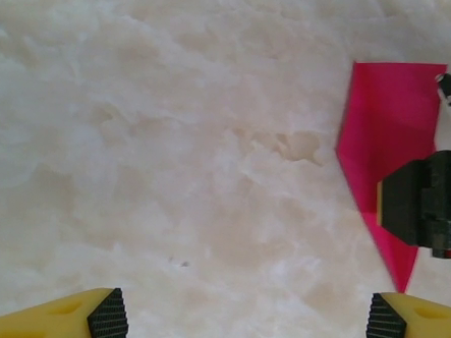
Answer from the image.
Left of the end effector or right of it, where's the plane seen at column 389, row 115? Answer: right
How far ahead along the tool axis is the plane seen at column 389, row 115 from the TCP (cm)? Answer: 27
